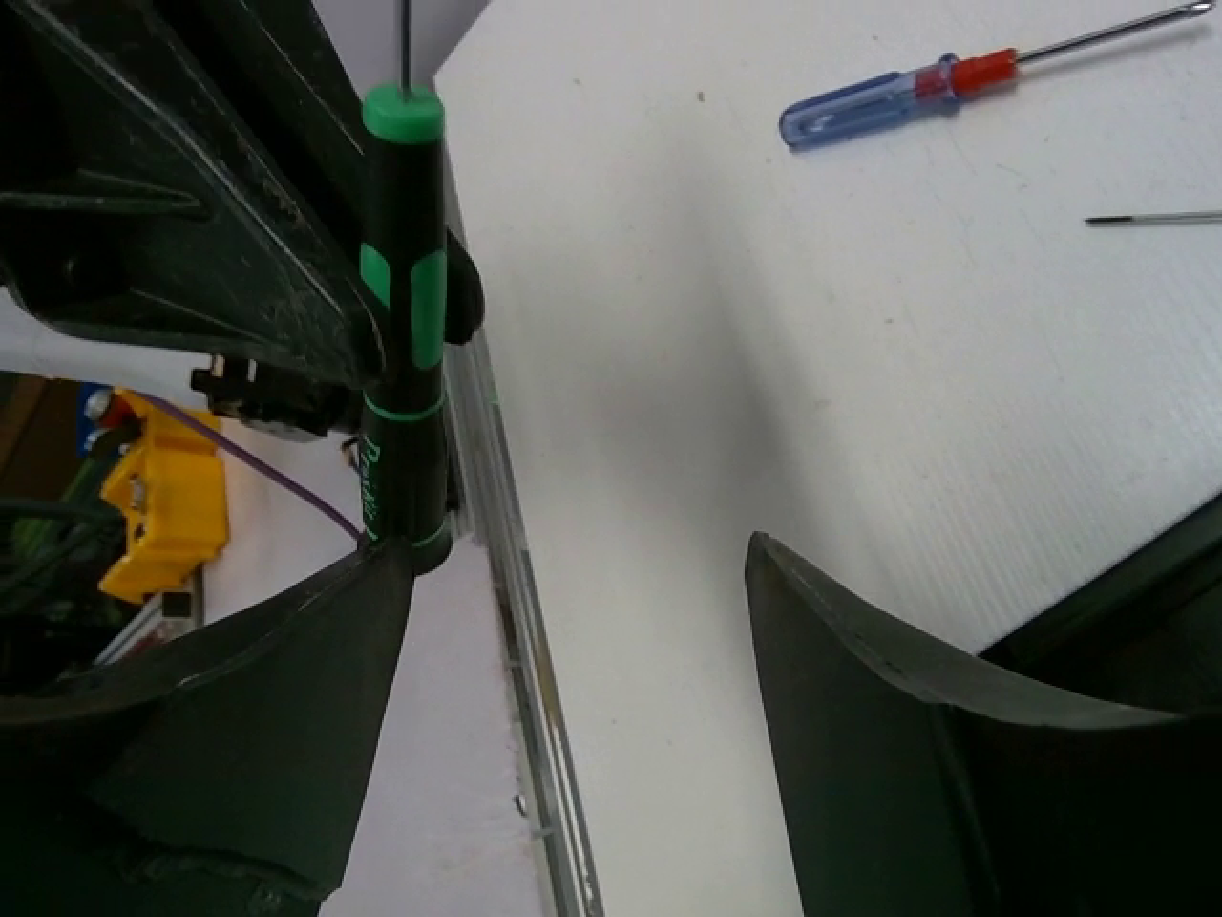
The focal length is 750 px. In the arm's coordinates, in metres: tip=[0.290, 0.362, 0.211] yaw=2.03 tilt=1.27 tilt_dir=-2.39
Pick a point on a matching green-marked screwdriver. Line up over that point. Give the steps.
Matching green-marked screwdriver: pixel (405, 119)
Going straight down, the gripper lands at: (937, 611)
Offset right in the image ~ 0.035 m, after correcting for the viewing angle (in raw pixels, the point is left of the landing spot)
Offset up in the image ~ 0.042 m
Image right, in the arm's axes = (cos(yaw), sin(yaw)) = (cos(2.03), sin(2.03)) = (-0.443, 0.896)
Image up, in the arm's axes = (-sin(yaw), cos(yaw)) = (-0.896, -0.443)
Move = offset right * image right + offset up * image up = 0.035 * (-0.443, 0.896) + 0.042 * (-0.896, -0.443) = (-0.053, 0.013) m
New position = tip + move = (0.290, 0.362) + (-0.053, 0.013) = (0.237, 0.375) m
Distance to move = sqrt((-0.053)**2 + 0.013**2) = 0.055 m
Lined up before moving (within 0.02 m)? 0.055 >= 0.02, so no
